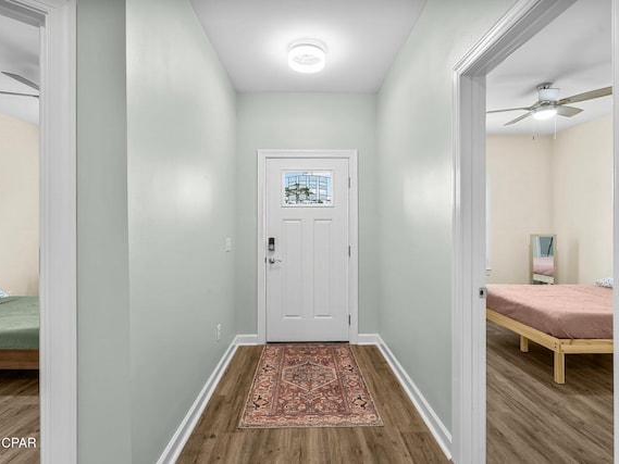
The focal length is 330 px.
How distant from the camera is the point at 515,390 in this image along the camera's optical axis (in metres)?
2.55

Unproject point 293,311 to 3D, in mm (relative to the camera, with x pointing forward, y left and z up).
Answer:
(3523, 175, -837)

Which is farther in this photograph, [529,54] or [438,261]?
[529,54]

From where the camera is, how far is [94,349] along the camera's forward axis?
1.37 meters

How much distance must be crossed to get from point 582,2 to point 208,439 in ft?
11.3

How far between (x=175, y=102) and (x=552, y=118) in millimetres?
4668

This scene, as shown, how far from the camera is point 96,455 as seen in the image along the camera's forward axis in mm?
1374

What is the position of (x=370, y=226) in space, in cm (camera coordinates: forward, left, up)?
(351, -63, 6)

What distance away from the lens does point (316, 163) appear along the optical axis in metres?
3.51

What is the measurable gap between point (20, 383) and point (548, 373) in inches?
165

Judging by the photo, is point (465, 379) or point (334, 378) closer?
point (465, 379)

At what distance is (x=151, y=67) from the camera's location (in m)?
1.57

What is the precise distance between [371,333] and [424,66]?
252cm

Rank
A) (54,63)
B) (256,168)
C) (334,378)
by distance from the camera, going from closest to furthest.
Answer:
(54,63) < (334,378) < (256,168)

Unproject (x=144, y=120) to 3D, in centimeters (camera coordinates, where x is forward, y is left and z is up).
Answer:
(149, 74, 50)

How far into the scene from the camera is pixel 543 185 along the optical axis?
5.05 meters

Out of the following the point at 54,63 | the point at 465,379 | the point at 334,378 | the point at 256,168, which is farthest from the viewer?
the point at 256,168

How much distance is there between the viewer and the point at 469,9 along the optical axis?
5.33ft

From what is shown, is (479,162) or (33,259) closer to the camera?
(479,162)

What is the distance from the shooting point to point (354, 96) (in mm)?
3485

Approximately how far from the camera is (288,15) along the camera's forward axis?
223cm

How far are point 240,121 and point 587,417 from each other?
3665 millimetres

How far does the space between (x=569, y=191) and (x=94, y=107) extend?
5719mm
